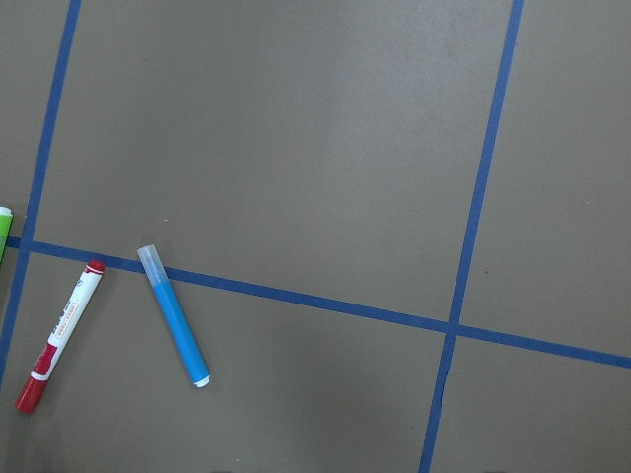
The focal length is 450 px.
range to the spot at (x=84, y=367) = 16.1 inches
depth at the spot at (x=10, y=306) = 16.1 inches
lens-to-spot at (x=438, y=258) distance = 16.5 inches
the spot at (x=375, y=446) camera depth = 16.3 inches
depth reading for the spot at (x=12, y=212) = 16.2 inches
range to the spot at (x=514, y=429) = 16.5 inches
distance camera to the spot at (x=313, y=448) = 16.3 inches
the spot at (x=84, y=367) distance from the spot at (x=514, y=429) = 15.6 inches
